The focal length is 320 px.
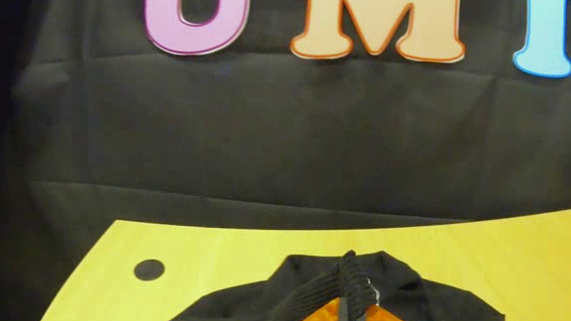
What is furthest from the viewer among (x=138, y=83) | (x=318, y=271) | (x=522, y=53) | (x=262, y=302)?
(x=138, y=83)

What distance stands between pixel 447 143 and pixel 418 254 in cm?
26.9

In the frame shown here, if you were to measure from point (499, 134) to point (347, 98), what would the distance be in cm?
32.7

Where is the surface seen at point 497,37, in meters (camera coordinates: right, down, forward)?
(0.391, -0.276, 0.456)

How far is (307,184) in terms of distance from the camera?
0.651 metres

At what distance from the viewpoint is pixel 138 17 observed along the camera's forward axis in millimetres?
582

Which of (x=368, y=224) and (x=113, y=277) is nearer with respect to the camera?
(x=113, y=277)

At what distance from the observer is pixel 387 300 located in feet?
1.077

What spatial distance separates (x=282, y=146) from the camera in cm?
62.5

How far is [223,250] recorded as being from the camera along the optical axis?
475mm

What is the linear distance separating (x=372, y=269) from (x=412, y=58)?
1.372 ft

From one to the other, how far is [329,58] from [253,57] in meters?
0.143

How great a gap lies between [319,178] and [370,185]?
0.355 ft

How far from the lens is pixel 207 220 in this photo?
72.7 centimetres

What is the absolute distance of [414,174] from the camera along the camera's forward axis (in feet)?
1.962

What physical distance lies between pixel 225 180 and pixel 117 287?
0.360 meters

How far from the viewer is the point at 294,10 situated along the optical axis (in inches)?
20.35

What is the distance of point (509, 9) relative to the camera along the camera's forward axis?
425mm

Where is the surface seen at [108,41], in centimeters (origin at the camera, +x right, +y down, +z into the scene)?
(-44.2, -30.8, 61.1)

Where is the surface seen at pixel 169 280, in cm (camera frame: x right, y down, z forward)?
(-17.5, 19.1, 40.0)

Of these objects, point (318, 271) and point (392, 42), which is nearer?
point (318, 271)

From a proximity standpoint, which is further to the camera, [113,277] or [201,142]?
[201,142]

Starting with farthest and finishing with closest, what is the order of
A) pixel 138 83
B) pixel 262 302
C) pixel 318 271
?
pixel 138 83 > pixel 318 271 > pixel 262 302
